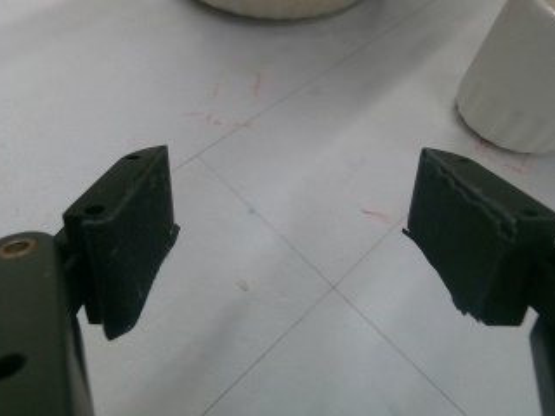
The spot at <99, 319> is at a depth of 80 mm.
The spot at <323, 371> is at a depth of 139 mm.
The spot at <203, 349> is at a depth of 140 mm.
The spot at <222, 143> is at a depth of 192 mm.
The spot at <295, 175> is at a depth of 184 mm.
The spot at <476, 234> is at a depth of 86 mm.
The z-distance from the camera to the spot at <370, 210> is 177 mm.
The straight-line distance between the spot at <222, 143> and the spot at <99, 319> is 126 mm.
